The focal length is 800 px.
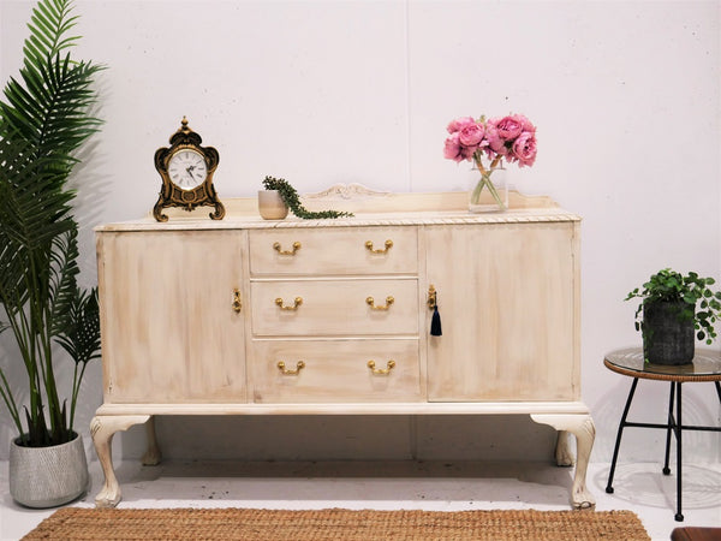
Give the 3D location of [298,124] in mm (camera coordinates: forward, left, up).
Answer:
(3146, 242, 572)

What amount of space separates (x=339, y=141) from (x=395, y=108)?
252mm

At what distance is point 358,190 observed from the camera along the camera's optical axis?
308 centimetres

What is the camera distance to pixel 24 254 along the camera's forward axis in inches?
110

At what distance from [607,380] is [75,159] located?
2.25 metres

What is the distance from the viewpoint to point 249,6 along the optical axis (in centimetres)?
312

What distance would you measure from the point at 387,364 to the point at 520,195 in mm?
861

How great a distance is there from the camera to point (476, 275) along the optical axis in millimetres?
2664

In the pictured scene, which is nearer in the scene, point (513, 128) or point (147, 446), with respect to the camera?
point (513, 128)

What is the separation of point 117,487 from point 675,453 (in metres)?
2.13

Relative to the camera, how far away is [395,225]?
8.75 feet

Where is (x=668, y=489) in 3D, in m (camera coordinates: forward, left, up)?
(2.90, -1.11, -0.79)

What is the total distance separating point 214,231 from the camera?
2.72 m

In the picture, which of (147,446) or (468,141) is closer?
(468,141)

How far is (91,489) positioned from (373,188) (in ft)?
5.16

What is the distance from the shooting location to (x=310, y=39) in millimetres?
3107

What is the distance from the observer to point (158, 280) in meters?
2.75

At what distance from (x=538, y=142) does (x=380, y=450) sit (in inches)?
53.9

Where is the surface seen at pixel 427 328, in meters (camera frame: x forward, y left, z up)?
(2.69, -0.22, -0.20)

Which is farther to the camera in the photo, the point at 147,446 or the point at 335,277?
the point at 147,446

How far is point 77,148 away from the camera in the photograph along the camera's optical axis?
10.6 feet
